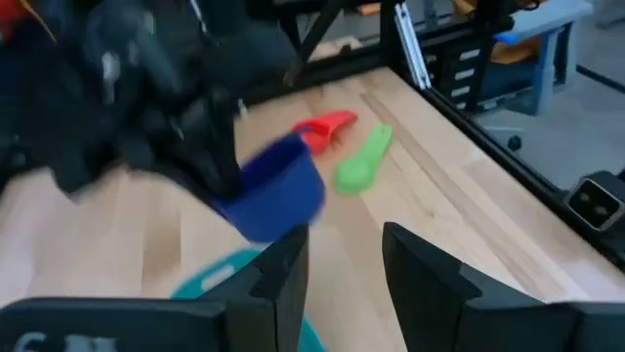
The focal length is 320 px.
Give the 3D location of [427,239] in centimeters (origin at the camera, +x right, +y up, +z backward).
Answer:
(12.6, -6.7, -35.5)

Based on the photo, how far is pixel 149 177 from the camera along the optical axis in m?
0.497

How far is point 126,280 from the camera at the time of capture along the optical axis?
14.61 inches

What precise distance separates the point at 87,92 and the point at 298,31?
0.841 m

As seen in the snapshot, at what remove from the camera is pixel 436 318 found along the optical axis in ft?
0.223

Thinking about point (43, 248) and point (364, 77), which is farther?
point (364, 77)

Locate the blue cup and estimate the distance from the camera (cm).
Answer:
(278, 186), 19.1 cm

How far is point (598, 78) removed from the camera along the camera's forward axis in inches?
72.28

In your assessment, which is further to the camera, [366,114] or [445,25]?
[445,25]

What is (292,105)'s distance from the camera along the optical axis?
58.4 centimetres

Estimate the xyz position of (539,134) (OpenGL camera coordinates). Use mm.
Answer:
(1135, 227, -1584)

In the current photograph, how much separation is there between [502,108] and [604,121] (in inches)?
35.45

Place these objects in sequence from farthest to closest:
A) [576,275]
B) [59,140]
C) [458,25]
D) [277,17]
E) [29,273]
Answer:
[277,17] > [458,25] > [29,273] > [576,275] > [59,140]

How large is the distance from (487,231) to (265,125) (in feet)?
1.232

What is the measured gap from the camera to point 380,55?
0.631 meters

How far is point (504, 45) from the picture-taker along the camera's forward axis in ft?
3.528

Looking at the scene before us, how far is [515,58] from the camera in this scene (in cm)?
109.8

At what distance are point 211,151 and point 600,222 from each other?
0.375 m
